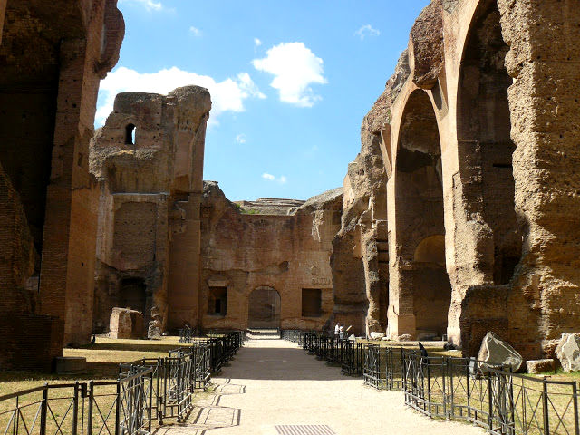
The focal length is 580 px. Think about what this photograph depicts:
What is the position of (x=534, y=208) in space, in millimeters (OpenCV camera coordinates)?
(4251, -150, 10070)

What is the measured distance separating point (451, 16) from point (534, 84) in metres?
6.37

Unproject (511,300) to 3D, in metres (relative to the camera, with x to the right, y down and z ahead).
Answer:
(3.84, 1.44, 10.03)

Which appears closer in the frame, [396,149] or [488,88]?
[488,88]

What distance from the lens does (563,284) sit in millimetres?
9828

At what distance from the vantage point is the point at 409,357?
7.99m

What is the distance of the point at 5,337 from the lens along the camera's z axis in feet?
31.9

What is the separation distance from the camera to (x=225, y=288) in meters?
35.8

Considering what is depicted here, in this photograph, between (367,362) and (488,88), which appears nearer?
(367,362)

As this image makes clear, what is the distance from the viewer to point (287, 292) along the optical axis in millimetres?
33688

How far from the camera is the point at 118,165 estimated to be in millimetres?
26359

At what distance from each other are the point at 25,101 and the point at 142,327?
9500mm

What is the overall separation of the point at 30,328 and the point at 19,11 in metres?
8.72

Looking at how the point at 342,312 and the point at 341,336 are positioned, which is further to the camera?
the point at 342,312

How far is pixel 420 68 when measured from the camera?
17156 millimetres

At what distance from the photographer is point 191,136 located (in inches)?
1108

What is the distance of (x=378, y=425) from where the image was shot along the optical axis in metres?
6.14

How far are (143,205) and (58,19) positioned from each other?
12.2 m

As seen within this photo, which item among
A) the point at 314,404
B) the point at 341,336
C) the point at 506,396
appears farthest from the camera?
the point at 341,336

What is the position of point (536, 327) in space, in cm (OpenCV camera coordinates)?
(422, 188, 989)

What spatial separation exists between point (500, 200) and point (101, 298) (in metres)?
17.3

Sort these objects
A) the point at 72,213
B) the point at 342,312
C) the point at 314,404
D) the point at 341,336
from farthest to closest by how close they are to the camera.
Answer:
the point at 342,312 → the point at 341,336 → the point at 72,213 → the point at 314,404

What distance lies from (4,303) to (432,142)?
15860 millimetres
